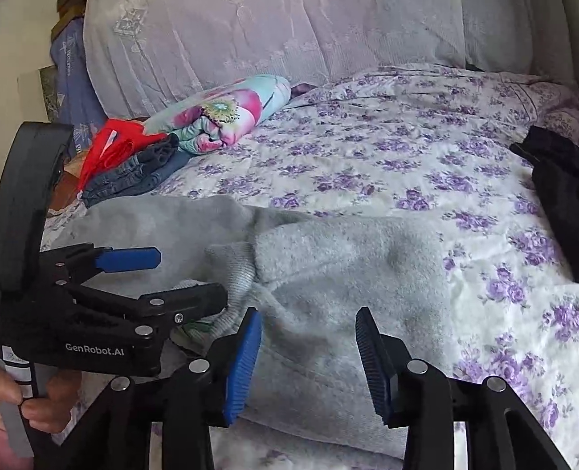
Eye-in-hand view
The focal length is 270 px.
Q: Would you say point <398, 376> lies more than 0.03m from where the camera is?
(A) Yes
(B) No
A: A
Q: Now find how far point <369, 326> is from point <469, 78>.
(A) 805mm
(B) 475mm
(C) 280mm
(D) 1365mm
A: A
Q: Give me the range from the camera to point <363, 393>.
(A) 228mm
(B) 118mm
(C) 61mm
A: B
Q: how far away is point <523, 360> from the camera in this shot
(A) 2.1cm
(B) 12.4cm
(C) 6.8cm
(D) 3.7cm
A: B
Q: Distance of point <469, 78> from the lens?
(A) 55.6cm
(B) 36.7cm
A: A
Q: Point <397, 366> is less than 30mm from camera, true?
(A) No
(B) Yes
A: A
